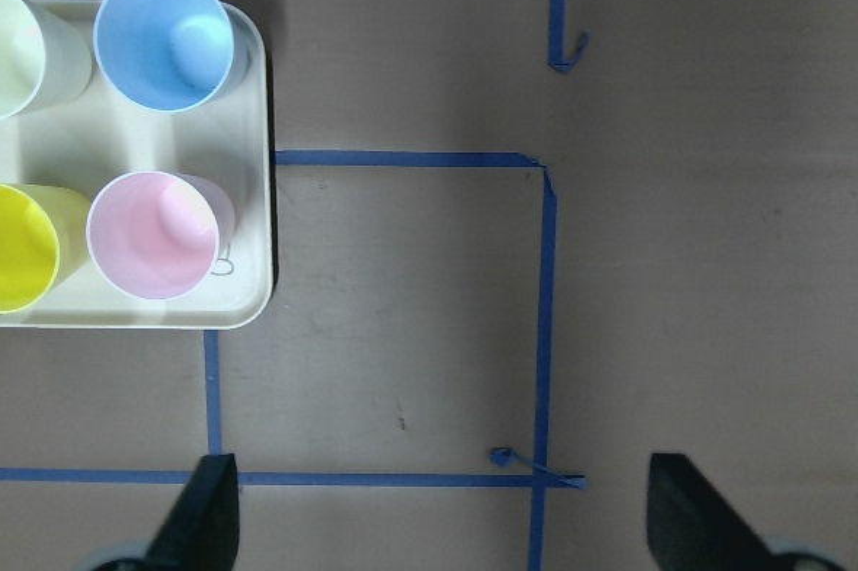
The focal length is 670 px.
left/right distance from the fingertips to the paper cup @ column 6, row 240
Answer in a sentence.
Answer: For the fingers to line up with the paper cup @ column 6, row 240, the hand should shift 0.27 m to the left.
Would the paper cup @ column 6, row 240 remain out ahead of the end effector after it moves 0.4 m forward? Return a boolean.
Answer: false
